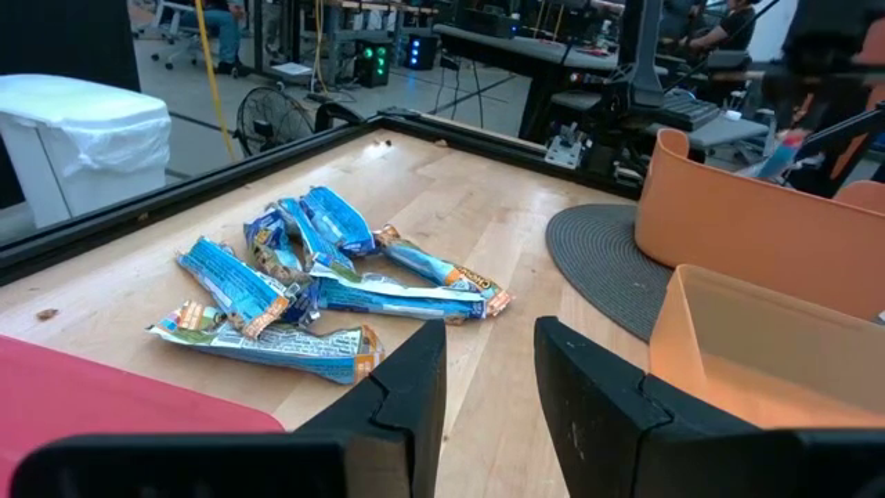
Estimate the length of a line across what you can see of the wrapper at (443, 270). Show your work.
Physical size: about 12.8 cm
Opposite edges: (375, 233), (505, 305)
Size in the image = sqrt((505 - 375)^2 + (305 - 233)^2) = 149 px
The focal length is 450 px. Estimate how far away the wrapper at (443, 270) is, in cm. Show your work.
Distance = focal length * physical size / size in the image = 450 * 12.8 / 149 = 38.7 cm
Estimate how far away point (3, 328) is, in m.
0.260
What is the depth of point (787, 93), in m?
0.423
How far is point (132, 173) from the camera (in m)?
1.282
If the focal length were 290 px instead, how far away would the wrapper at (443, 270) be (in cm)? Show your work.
Distance = focal length * physical size / size in the image = 290 * 12.8 / 149 = 24.9 cm
